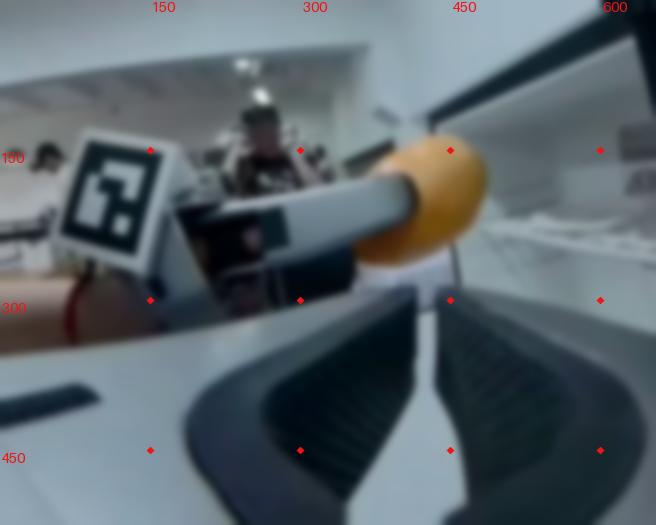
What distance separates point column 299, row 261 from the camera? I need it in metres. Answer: 0.195 metres.
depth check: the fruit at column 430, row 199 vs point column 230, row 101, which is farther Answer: Point column 230, row 101 is further away.
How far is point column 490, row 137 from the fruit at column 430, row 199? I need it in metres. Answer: roughly 0.369 metres
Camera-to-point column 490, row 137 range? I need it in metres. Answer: It's about 0.465 metres away.
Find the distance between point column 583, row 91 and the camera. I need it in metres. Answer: I'd estimate 0.244 metres.
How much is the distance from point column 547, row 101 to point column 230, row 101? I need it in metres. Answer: Just about 4.167 metres.
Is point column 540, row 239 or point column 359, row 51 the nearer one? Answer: Point column 540, row 239 is closer.
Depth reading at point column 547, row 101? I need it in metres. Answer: Roughly 0.286 metres.
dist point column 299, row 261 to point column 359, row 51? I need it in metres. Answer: They're about 2.614 metres apart.
